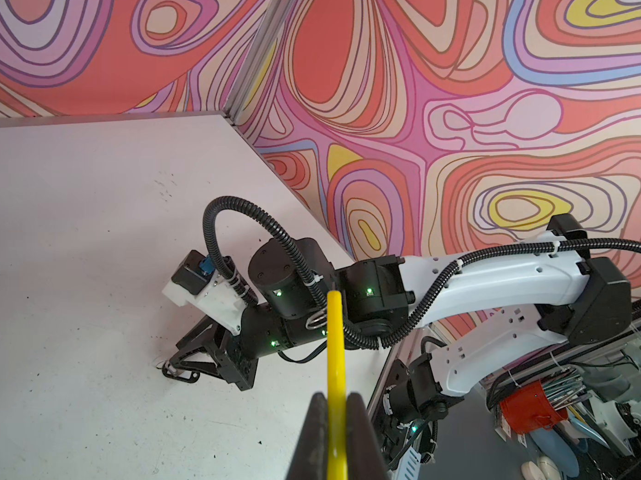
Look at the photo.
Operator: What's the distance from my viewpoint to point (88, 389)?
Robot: Roughly 14.3 inches from the viewpoint.
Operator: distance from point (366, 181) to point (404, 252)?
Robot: My estimate is 7.9 inches.
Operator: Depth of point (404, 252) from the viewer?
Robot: About 32.0 inches from the camera.
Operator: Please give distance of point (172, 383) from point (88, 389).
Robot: That's roughly 3.4 inches.
